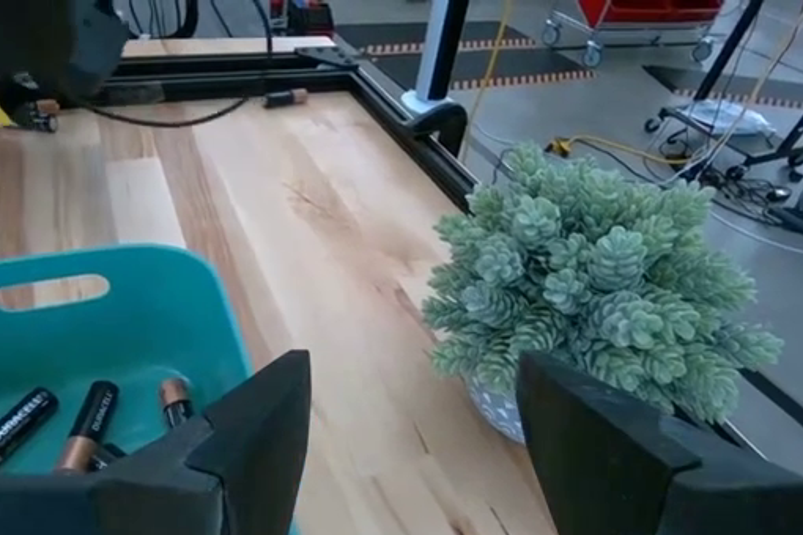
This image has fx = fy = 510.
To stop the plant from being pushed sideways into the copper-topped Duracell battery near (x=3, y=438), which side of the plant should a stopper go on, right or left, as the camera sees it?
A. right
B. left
B. left

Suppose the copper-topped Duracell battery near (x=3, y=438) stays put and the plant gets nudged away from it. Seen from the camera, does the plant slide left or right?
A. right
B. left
A. right

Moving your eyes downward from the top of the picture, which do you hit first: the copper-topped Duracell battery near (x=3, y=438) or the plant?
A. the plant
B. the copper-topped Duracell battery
A. the plant

